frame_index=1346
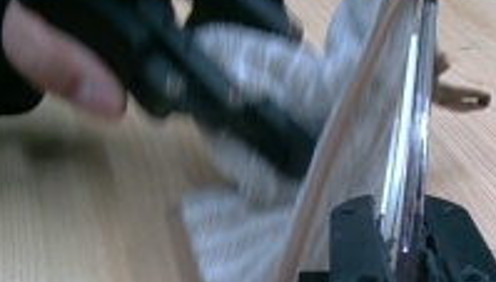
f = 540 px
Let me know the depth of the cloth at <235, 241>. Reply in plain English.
That's 24.9 cm.
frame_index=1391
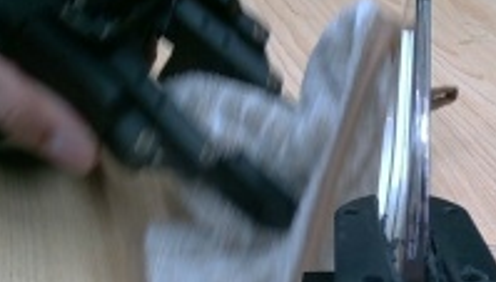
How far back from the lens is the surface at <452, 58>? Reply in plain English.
40.0 cm from the camera.
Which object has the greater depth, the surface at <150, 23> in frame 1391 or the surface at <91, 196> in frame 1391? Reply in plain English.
The surface at <91, 196> in frame 1391 is the farther one.
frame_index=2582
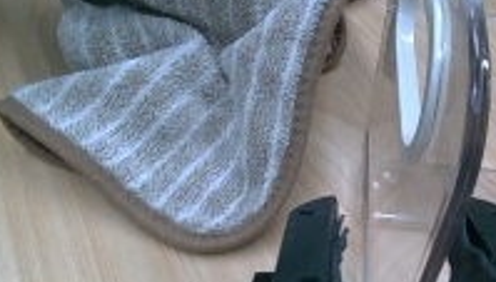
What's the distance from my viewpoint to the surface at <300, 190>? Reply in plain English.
Roughly 25.6 cm.
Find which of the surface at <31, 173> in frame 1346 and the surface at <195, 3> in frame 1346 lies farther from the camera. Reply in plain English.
My answer is the surface at <31, 173> in frame 1346.
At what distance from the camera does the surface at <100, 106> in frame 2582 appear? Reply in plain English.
Depth: 27.1 cm.
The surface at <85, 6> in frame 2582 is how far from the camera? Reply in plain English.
That's 31.1 cm.
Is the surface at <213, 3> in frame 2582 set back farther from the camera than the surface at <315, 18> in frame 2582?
Yes
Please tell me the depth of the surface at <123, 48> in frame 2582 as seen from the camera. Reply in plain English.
The depth is 29.9 cm.
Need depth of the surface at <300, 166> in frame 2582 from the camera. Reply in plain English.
The camera is 24.3 cm from the surface at <300, 166> in frame 2582.
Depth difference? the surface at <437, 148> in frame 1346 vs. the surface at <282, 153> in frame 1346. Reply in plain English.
It's 11.5 cm deeper.
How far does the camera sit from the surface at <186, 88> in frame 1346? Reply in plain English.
About 20.0 cm.
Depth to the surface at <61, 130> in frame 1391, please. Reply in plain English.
That's 20.2 cm.
